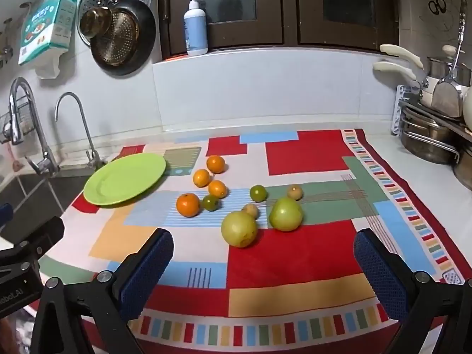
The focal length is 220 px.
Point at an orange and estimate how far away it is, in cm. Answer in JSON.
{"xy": [188, 202], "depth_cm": 32.9}
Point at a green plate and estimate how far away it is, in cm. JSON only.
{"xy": [129, 175], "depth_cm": 45.0}
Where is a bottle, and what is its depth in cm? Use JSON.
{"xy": [194, 18], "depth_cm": 44.9}
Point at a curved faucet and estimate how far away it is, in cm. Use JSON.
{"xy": [95, 162], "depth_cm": 51.0}
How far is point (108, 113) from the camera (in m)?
0.547
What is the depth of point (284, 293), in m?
0.218
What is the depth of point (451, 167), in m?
0.425
